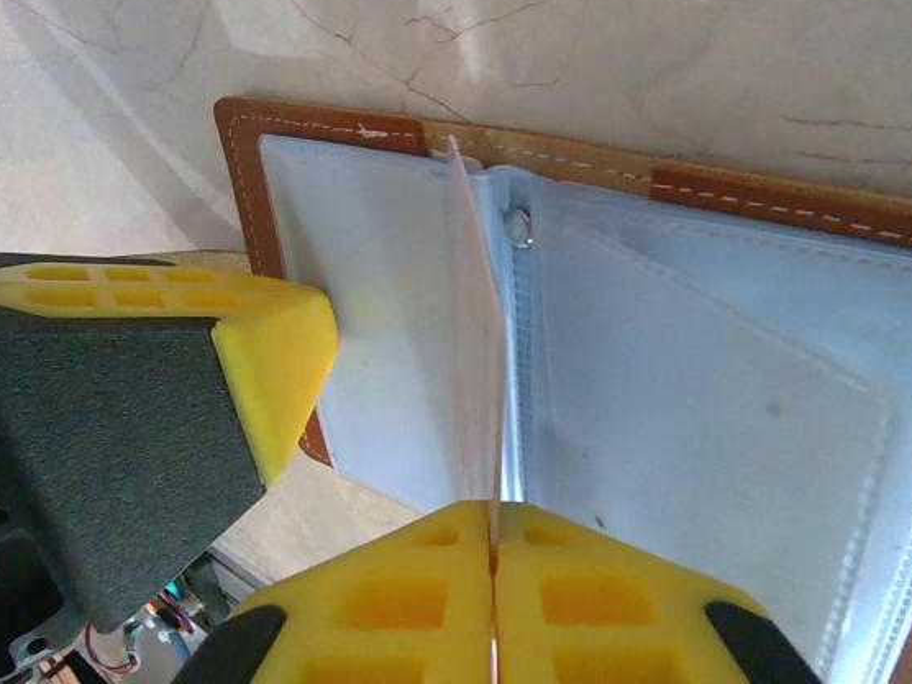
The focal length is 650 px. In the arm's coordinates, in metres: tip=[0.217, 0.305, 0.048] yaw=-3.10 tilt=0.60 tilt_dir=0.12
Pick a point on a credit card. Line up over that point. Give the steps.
Credit card: pixel (478, 340)
Going straight down, the gripper lands at: (572, 438)
Error right in the picture ≈ -0.018 m
Error up in the picture ≈ 0.014 m
Picture right, in the arm's axes = (cos(yaw), sin(yaw)) = (cos(-3.10), sin(-3.10)) = (-0.999, -0.042)
Picture up, in the arm's axes = (-sin(yaw), cos(yaw)) = (0.042, -0.999)
Move = error right · picture right + error up · picture up = -0.018 · (-0.999, -0.042) + 0.014 · (0.042, -0.999) = (0.019, -0.013) m
New position = tip + move = (0.217, 0.305) + (0.019, -0.013) = (0.236, 0.292) m
Distance to move = √(0.019² + (-0.013)²) = 0.023 m
Lined up before moving (within 0.02 m)? 0.023 ≥ 0.02, so no
